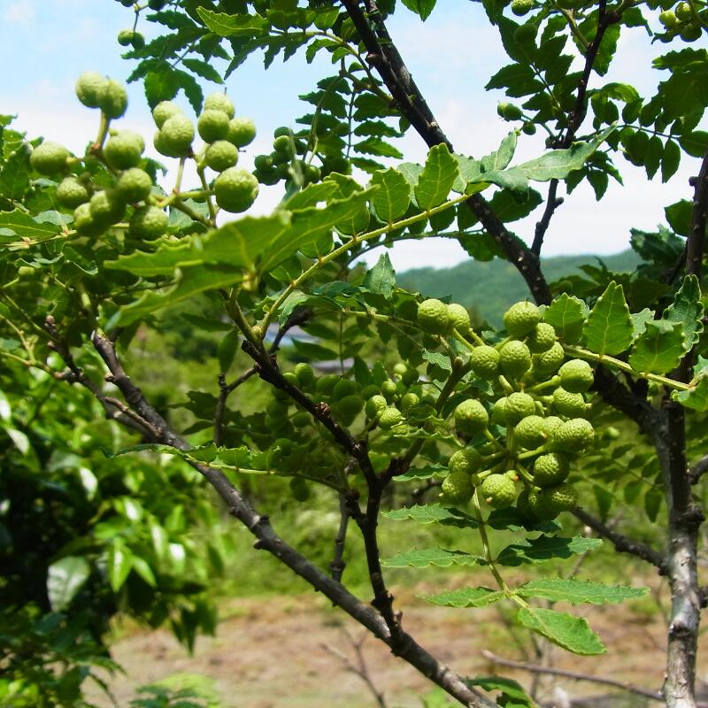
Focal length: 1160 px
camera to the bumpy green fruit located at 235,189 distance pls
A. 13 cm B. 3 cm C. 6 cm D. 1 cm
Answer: A
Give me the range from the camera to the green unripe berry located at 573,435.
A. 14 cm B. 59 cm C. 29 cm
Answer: A
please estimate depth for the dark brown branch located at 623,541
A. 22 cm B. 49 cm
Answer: A
